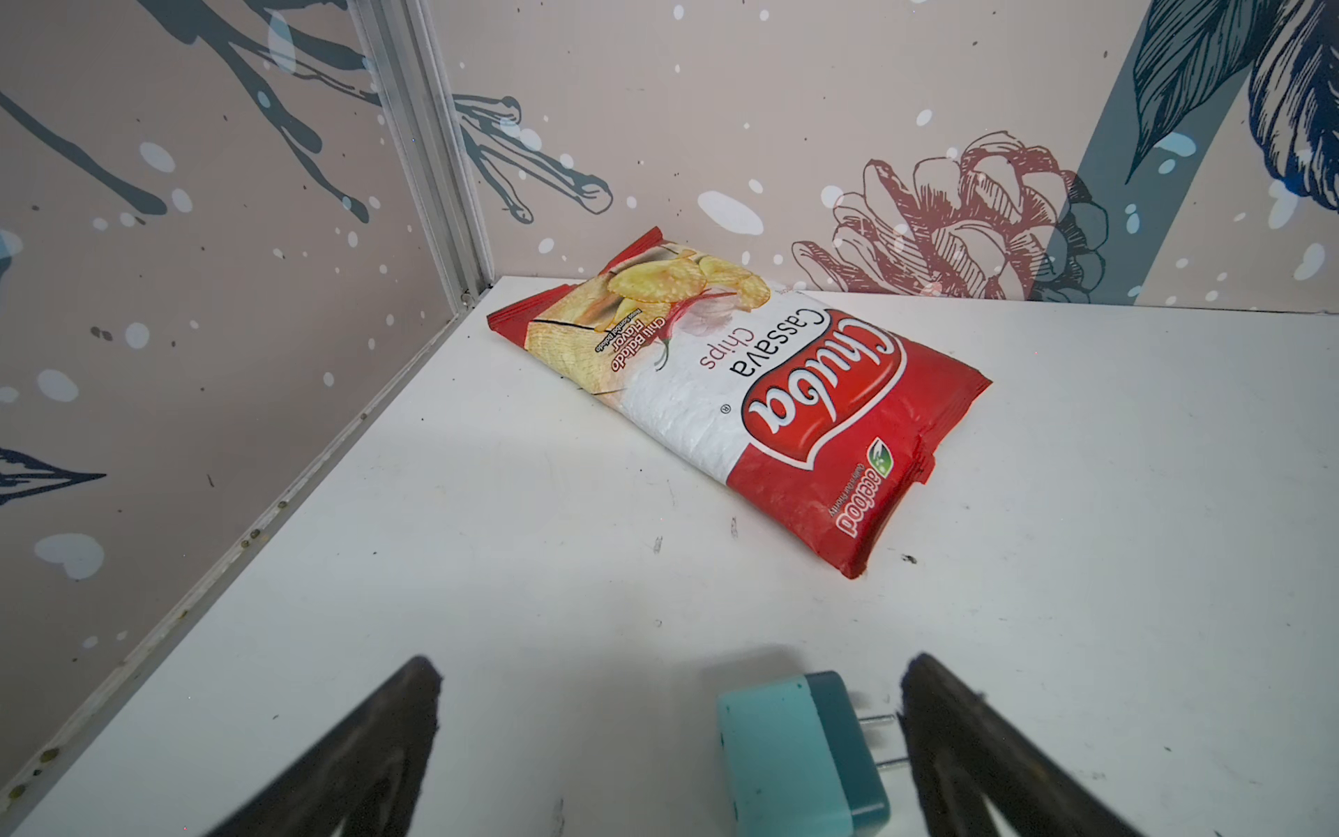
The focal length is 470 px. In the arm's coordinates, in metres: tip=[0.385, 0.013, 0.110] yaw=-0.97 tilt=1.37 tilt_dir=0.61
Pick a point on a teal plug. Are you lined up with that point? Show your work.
Teal plug: at (806, 786)
Spot straight below the gripper: (671, 826)
Offset right in the picture: about 0.041 m
Offset up in the picture: about 0.002 m
Picture right, in the arm's axes = (cos(yaw), sin(yaw)) = (cos(-0.97), sin(-0.97)) = (0.565, -0.825)
Picture up, in the arm's axes = (-sin(yaw), cos(yaw)) = (0.825, 0.565)
Move = offset right * picture right + offset up * picture up = 0.041 * (0.565, -0.825) + 0.002 * (0.825, 0.565) = (0.025, -0.033) m
Target = tip + move = (0.385, 0.013) + (0.025, -0.033) = (0.410, -0.020) m
Distance to move = sqrt(0.025^2 + (-0.033)^2) = 0.041 m
Lined up (within 0.02 m)? 0.041 >= 0.02, so no
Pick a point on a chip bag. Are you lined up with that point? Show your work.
Chip bag: at (806, 405)
Spot straight below the gripper: (671, 826)
Offset right in the picture: about 0.075 m
Offset up in the picture: about 0.154 m
Picture right, in the arm's axes = (cos(yaw), sin(yaw)) = (cos(-0.97), sin(-0.97)) = (0.565, -0.825)
Picture up, in the arm's axes = (-sin(yaw), cos(yaw)) = (0.825, 0.565)
Move = offset right * picture right + offset up * picture up = 0.075 * (0.565, -0.825) + 0.154 * (0.825, 0.565) = (0.169, 0.025) m
Target = tip + move = (0.385, 0.013) + (0.169, 0.025) = (0.554, 0.038) m
Distance to move = sqrt(0.169^2 + 0.025^2) = 0.171 m
Lined up (within 0.02 m)? 0.171 >= 0.02, so no
